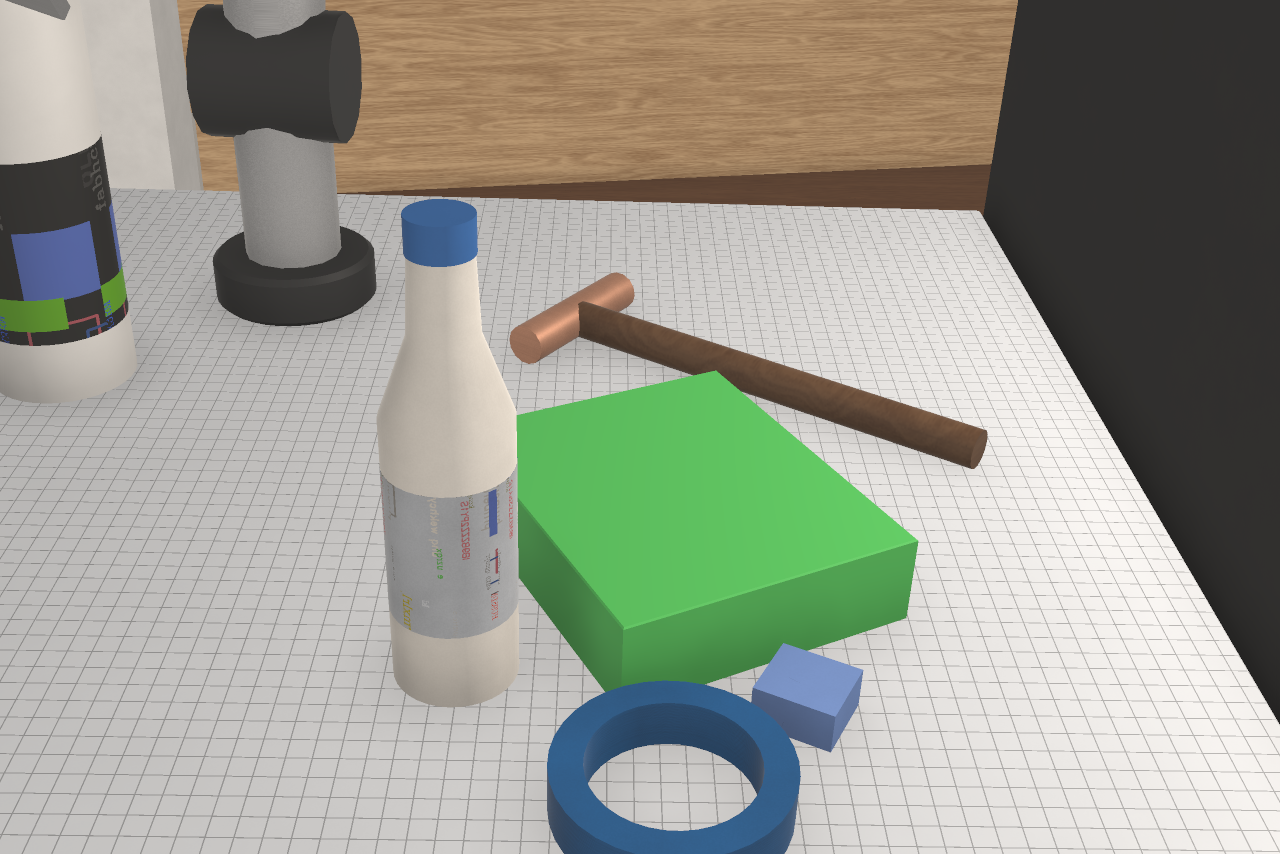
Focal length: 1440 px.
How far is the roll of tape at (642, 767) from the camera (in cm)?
60.0
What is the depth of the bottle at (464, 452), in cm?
61.0
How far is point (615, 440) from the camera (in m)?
0.783
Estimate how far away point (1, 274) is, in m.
0.853
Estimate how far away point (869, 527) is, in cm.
71.8
